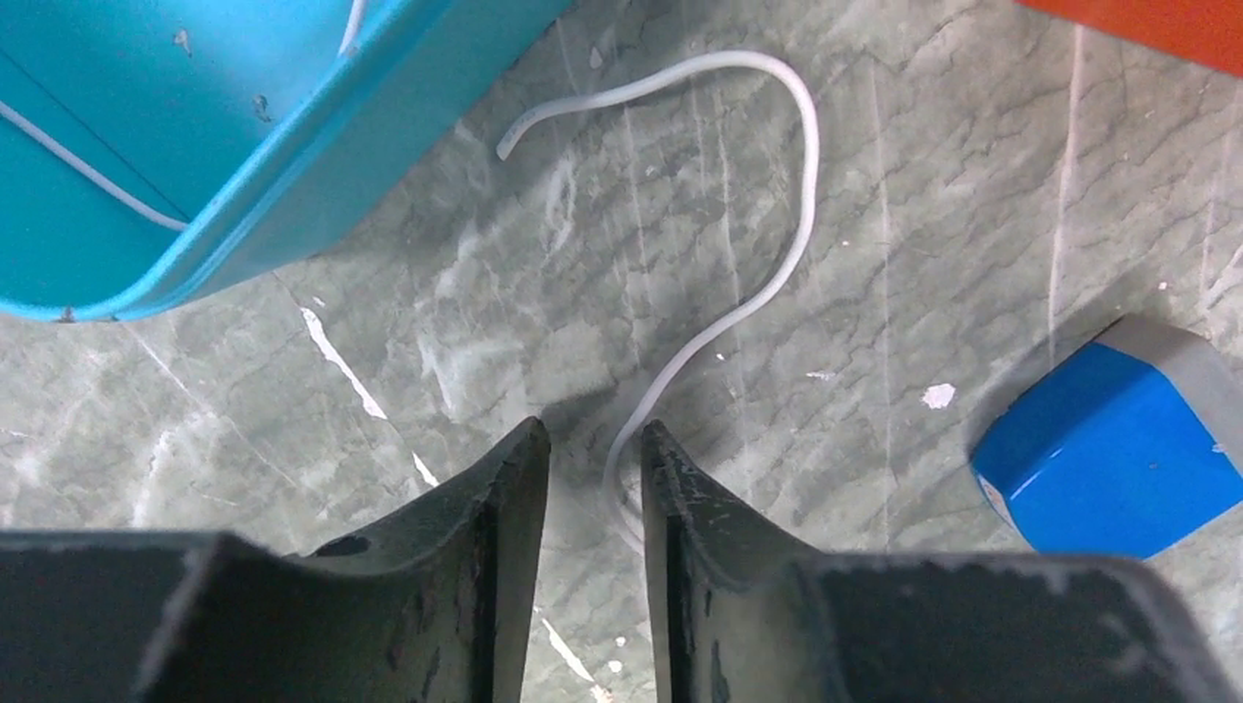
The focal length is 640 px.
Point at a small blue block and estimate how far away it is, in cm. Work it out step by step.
Position in the image: (1107, 475)
Edges: (1060, 366), (1180, 536)
Size in pixels = √((1180 - 1060)² + (536 - 366)²) = 208 px
True size ≈ 4.5 cm
Depth = focal length · true size / size in pixels = 640 · 4.5 / 208 = 13.8 cm
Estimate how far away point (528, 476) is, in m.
0.11
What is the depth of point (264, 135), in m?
0.13
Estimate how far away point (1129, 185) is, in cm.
13.7
